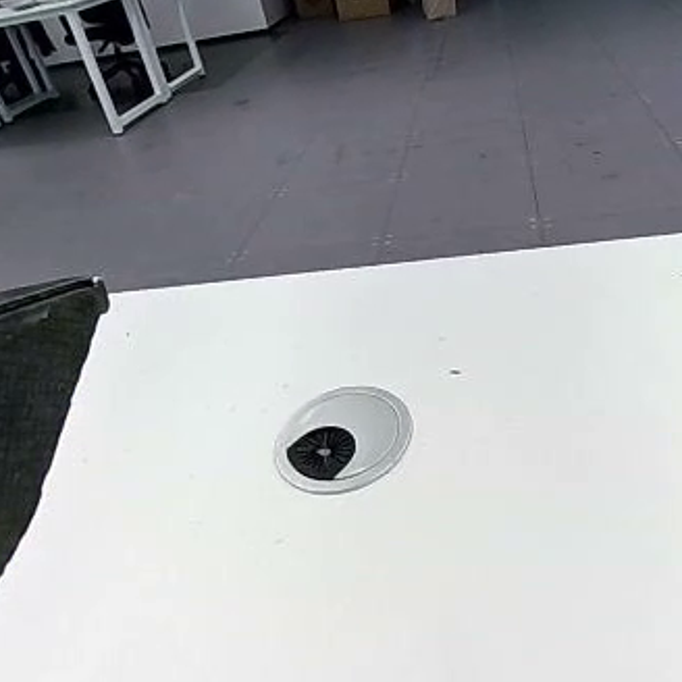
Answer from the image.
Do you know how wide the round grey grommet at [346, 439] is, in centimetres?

Approx. 6.1 cm

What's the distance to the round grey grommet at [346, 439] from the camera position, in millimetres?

Approx. 277 mm

